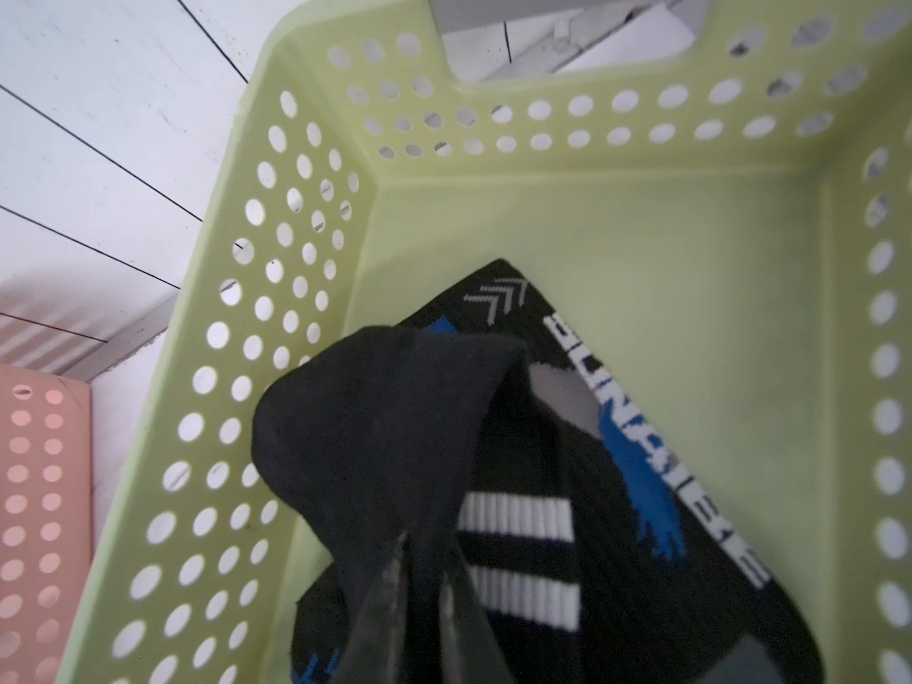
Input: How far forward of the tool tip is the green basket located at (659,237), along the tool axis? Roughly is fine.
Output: 9 cm
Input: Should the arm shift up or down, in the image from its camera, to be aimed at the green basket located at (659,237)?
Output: up
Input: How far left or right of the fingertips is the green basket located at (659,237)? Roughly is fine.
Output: 10 cm right
